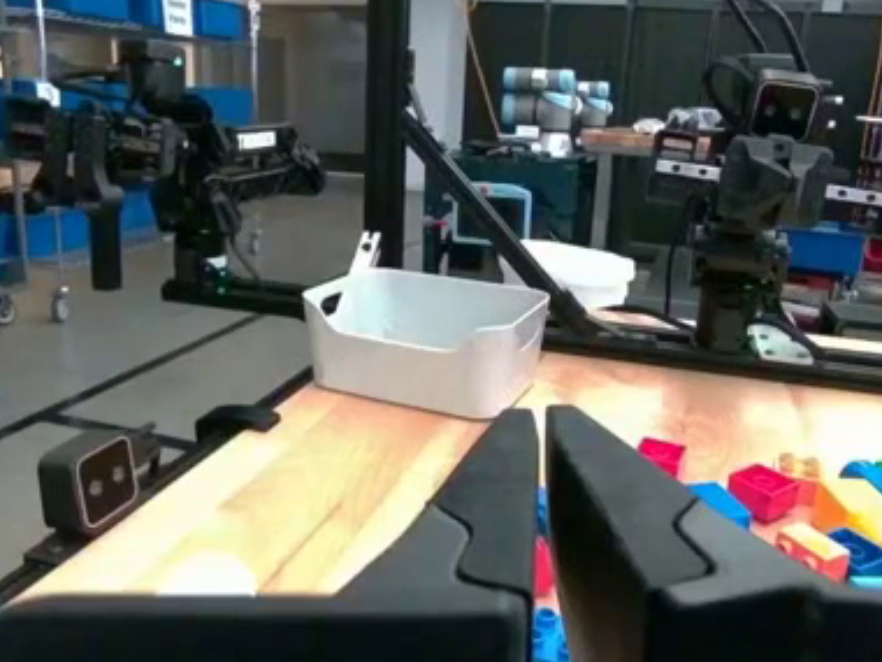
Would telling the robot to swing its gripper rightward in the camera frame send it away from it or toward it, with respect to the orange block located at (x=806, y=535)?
Toward it
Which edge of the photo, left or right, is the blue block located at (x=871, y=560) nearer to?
Right
